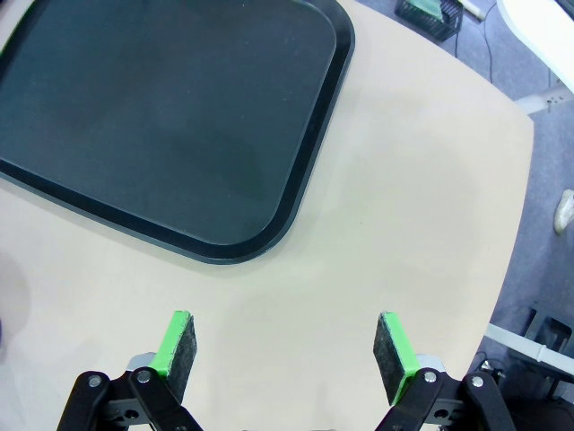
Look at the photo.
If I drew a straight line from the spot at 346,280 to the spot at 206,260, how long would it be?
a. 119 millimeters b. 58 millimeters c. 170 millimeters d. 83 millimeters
a
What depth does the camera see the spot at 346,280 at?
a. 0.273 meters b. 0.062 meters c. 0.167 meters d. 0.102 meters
a
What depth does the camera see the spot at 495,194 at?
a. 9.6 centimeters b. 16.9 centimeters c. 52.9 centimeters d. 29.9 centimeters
d
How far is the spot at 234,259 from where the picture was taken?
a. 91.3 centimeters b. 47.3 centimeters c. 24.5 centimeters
c
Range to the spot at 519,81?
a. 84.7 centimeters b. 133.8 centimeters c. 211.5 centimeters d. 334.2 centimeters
b
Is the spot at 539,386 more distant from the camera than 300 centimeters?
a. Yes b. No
b
